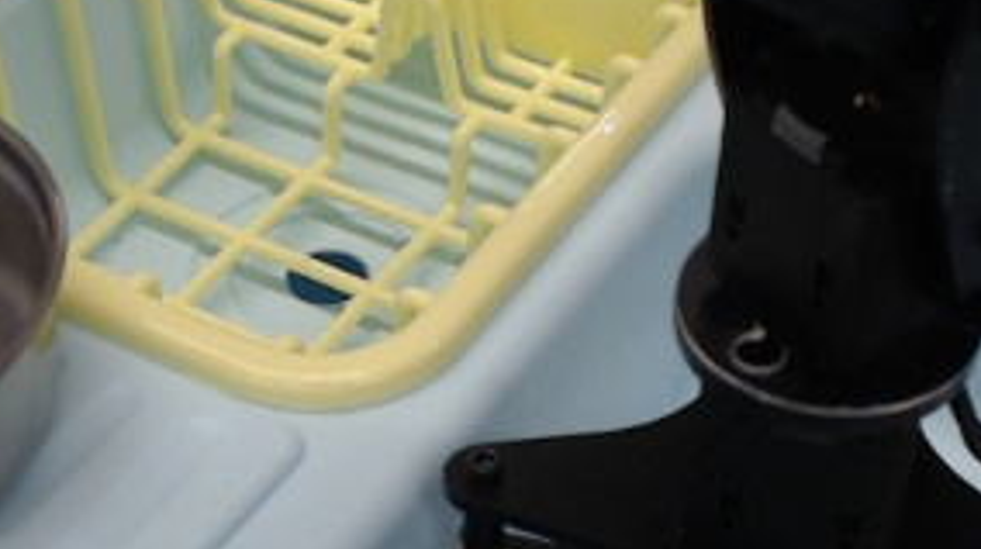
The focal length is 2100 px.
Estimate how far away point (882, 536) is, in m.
0.288
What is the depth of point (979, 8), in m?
0.217
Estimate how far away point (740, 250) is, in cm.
26.8
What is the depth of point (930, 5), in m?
0.215
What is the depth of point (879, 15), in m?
0.211
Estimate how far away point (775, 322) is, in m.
0.269
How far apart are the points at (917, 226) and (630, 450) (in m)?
0.081
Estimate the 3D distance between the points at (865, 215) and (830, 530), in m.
0.058
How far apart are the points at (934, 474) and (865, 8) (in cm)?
12.2
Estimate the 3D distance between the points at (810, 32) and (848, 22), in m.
0.053
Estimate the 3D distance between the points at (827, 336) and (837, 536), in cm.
3.9
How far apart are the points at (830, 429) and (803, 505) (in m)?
0.025
